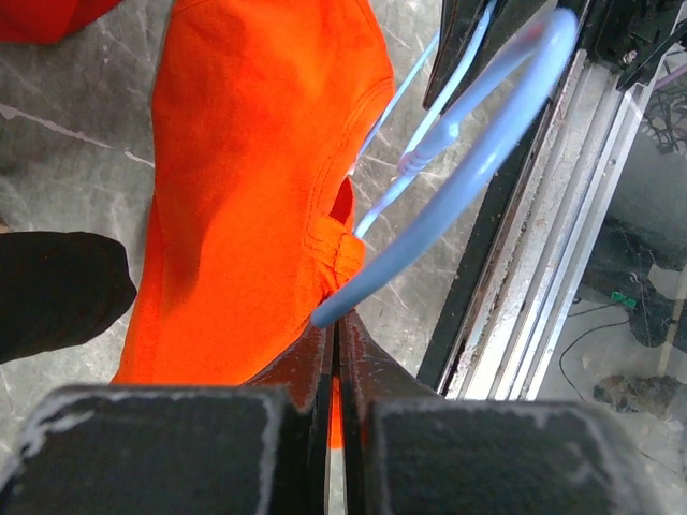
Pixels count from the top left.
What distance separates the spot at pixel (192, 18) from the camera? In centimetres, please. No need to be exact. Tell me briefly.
From the lens, the spot at pixel (192, 18) is about 33 centimetres away.

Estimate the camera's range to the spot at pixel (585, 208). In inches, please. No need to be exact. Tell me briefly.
In camera coordinates, the spot at pixel (585, 208) has a depth of 16 inches.

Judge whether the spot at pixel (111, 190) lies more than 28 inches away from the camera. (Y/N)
N.

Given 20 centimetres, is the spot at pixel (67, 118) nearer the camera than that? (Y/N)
N.

